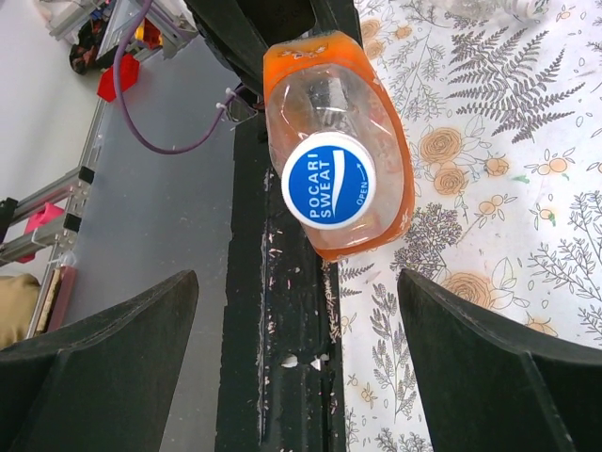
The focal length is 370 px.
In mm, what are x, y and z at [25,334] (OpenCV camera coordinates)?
(-475, 180, 630)

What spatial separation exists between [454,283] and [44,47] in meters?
2.874

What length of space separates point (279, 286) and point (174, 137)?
37.4cm

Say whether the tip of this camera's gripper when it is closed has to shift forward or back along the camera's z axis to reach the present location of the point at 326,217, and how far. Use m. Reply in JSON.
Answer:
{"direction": "back", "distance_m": 0.033}

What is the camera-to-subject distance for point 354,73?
15.0cm

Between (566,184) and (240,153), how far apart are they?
376 millimetres

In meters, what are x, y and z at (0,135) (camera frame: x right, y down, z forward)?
(-1.620, -0.511, 1.968)

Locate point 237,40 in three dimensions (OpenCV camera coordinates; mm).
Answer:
(-32, -94, 181)

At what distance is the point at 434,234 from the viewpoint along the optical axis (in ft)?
1.054

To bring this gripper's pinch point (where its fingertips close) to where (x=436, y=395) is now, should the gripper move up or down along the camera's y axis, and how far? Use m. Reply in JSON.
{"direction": "down", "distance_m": 0.030}

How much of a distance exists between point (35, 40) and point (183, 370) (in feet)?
8.842

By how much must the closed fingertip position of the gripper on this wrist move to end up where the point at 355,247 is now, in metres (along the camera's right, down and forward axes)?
(0.027, -0.011, 0.028)

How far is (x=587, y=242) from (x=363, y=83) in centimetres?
22.0

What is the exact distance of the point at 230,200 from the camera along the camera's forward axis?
48.3 cm

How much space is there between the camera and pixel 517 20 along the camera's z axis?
359 mm

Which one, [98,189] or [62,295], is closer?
[62,295]

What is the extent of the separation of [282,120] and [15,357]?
118 mm

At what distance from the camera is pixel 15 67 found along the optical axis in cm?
210.6

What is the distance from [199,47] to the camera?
0.705 m

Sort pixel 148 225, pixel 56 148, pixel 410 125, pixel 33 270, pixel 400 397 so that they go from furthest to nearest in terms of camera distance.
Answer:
pixel 56 148 > pixel 33 270 > pixel 148 225 > pixel 410 125 > pixel 400 397

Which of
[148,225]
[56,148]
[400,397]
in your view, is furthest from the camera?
[56,148]

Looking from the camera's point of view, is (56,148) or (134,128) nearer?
(134,128)

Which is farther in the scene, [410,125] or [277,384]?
[410,125]

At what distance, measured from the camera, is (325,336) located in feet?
1.140

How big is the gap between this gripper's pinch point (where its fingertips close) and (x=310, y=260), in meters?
0.239

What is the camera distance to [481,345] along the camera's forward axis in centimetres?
8.2

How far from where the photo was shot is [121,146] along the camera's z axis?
725 millimetres
